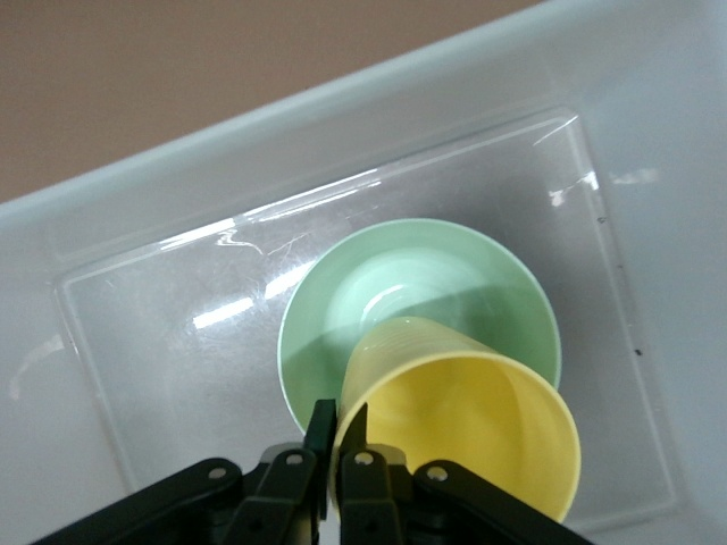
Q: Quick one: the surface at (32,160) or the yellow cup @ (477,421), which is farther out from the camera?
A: the surface at (32,160)
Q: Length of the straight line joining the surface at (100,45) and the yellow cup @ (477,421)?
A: about 27.7 centimetres
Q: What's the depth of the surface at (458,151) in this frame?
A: about 22.4 centimetres
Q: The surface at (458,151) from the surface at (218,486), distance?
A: about 18.4 centimetres
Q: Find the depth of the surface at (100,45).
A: about 24.0 centimetres
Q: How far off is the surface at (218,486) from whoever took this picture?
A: about 10.5 centimetres
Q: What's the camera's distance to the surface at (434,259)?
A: about 21.7 centimetres
